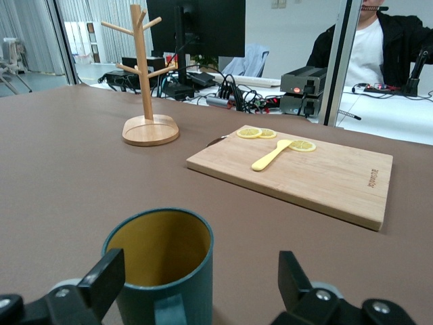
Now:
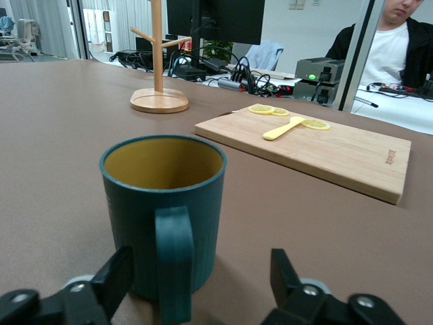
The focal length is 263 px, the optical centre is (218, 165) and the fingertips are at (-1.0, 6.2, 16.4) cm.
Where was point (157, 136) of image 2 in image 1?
[150, 210]
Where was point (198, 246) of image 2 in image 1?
[195, 317]
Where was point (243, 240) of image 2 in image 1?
[238, 288]
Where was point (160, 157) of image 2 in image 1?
[155, 228]
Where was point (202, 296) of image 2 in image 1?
out of view
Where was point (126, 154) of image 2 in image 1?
[124, 234]
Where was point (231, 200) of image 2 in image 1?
[225, 242]
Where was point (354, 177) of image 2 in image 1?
[339, 206]
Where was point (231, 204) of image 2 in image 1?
[225, 247]
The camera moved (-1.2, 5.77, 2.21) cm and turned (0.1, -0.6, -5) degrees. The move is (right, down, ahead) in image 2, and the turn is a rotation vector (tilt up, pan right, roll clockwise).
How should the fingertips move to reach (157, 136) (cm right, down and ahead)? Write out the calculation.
In image 1: (150, 210)
Lens distortion: small
Without the rotation = (150, 210) rotated by (-0.1, 0.6, 5) degrees = (149, 204)
Shift in y = 204 - 136 = 68 px
Pixels from centre = 204 - 165 = 39 px
Depth = (focal length × move down - pixels from centre × move ahead) / shift = (263 × 5.77 - 39 × 2.21) / 68 = (1517.51 - 86.19) / 68 = 1431.32 / 68 = 21.0 cm
Right of the camera = (x - centre x) × depth / focal length = (157 - 218) × 21.0 / 263 = -4.9 cm
Down from the camera = (y - centre y) × depth / focal length = (136 - 165) × 21.0 / 263 = -2.3 cm
Offset = (right, down, depth) - fingertips = (-4.9, -2.3, 21.0) - (-1.0, 6.2, 16.4) = (-3.9, -8.5, 4.6) cm
Between the fingers? no
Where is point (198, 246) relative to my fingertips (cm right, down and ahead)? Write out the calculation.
In image 1: (195, 317)
Lens distortion: small
Without the rotation = (195, 317) rotated by (-0.1, 0.6, 5) degrees = (185, 315)
Shift in y = 315 - 246 = 69 px
Pixels from centre = 315 - 165 = 150 px
Depth = (focal length × move down - pixels from centre × move ahead) / shift = (263 × 5.77 - 150 × 2.21) / 69 = (1517.51 - 331.5) / 69 = 1186.01 / 69 = 17.2 cm
Right of the camera = (x - centre x) × depth / focal length = (198 - 218) × 17.2 / 263 = -1.3 cm
Down from the camera = (y - centre y) × depth / focal length = (246 - 165) × 17.2 / 263 = 5.3 cm
Offset = (right, down, depth) - fingertips = (-1.3, 5.3, 17.2) - (-1.0, 6.2, 16.4) = (-0.3, -0.9, 0.8) cm
Between the fingers? maybe
